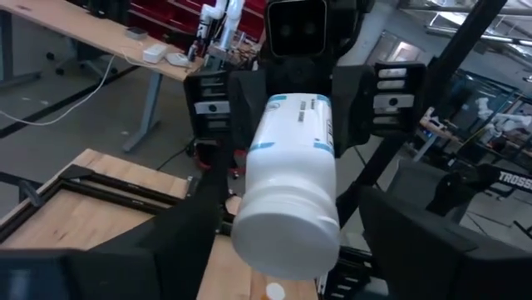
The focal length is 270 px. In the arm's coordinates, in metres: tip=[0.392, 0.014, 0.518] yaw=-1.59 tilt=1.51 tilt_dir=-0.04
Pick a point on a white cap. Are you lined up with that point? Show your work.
White cap: pixel (287, 225)
Spot straight below the gripper: (292, 199)
Error right in the picture ≈ -0.005 m
Error up in the picture ≈ -0.019 m
Picture right, in the arm's axes = (cos(yaw), sin(yaw)) = (cos(-1.59), sin(-1.59)) = (-0.019, -1.000)
Picture up, in the arm's axes = (-sin(yaw), cos(yaw)) = (1.000, -0.019)
Move = error right × picture right + error up × picture up = -0.005 × (-0.019, -1.000) + (-0.019) × (1.000, -0.019) = (-0.019, 0.005) m
Goal = tip + move = (0.392, 0.014) + (-0.019, 0.005) = (0.373, 0.019) m
Length of the move = √((-0.019)² + 0.005²) = 0.01965 m
Lined up (within 0.02 m)? 0.01965 < 0.02, so yes
